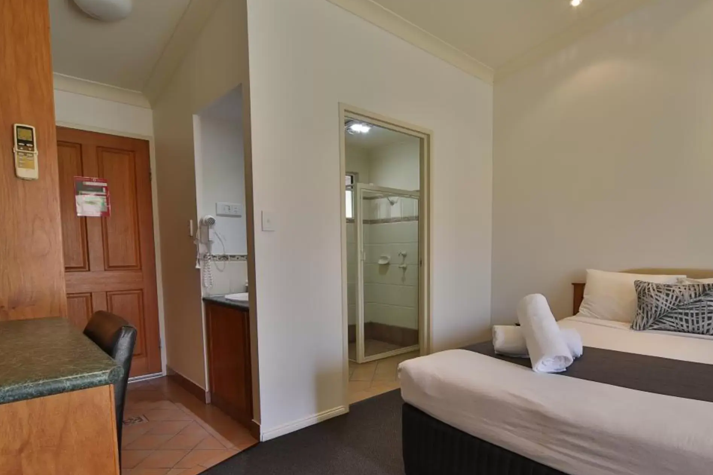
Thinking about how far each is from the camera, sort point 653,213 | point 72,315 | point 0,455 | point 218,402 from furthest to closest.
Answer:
point 72,315
point 218,402
point 653,213
point 0,455

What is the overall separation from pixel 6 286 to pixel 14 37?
77cm

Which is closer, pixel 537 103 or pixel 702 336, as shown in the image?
pixel 702 336

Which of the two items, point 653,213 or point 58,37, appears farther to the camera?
point 58,37

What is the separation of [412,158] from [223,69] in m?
2.34

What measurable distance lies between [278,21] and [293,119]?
1.79 ft

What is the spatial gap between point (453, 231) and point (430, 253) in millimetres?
378

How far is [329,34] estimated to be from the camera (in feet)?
9.30

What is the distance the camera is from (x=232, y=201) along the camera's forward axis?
11.5ft

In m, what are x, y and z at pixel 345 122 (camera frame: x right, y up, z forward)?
(-0.02, 0.75, 2.89)

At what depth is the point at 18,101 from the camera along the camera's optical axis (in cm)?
153

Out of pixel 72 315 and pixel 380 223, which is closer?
pixel 72 315

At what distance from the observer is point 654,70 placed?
269 cm

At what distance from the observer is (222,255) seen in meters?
3.37

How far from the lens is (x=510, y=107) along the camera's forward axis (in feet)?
12.3

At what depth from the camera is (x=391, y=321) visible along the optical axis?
14.6ft

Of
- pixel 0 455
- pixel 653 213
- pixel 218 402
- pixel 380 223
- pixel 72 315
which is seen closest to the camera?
pixel 0 455

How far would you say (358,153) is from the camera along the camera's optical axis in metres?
5.26

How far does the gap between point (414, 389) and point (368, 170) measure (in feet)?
13.0

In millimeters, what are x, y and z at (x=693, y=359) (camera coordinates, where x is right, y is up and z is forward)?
(1594, -568, 1538)

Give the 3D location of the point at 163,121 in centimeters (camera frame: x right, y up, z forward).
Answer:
(-154, 93, 393)

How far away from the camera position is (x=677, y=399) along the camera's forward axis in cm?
109

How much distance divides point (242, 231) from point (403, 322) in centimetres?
188
